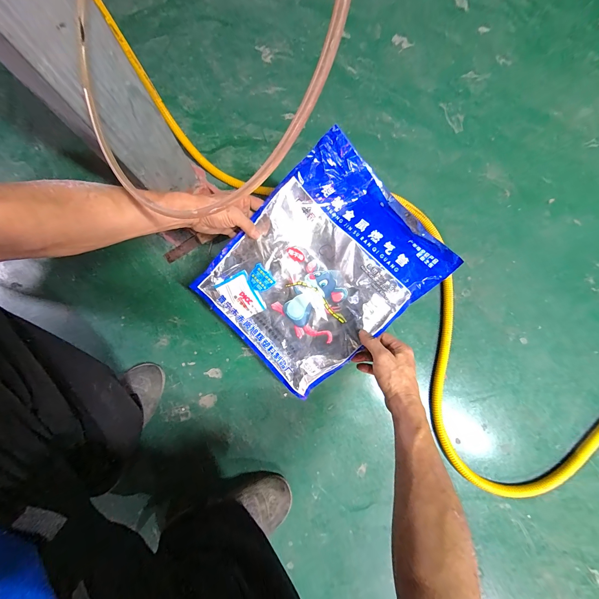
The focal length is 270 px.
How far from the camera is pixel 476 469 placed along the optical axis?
0.536m

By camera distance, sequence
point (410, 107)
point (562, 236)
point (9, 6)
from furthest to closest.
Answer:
1. point (410, 107)
2. point (562, 236)
3. point (9, 6)

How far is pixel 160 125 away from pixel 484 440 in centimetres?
83.1

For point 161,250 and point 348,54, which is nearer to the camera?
point 161,250

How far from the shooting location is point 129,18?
75.2 cm

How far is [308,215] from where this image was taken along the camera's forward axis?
17.48 inches

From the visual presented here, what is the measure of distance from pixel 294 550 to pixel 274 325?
433mm

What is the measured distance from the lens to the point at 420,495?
266mm

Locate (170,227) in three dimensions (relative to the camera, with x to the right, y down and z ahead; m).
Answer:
(-0.185, -0.104, 0.391)

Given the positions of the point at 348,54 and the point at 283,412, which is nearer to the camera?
the point at 283,412

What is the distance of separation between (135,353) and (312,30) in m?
0.957

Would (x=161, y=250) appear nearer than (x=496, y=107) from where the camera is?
Yes

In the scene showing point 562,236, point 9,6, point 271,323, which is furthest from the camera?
point 562,236

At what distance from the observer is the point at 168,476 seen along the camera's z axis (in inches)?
21.47

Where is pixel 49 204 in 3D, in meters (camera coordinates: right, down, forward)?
(-0.239, -0.091, 0.259)

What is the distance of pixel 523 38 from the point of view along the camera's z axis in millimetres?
728

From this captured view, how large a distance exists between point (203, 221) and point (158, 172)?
6.76 inches

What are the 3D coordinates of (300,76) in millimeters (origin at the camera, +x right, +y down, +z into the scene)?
(2, -593, 724)

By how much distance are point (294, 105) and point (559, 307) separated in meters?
0.795

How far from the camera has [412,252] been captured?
424mm

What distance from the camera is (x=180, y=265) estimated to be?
0.622 m

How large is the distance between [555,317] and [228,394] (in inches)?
28.62

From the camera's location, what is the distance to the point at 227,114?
699mm
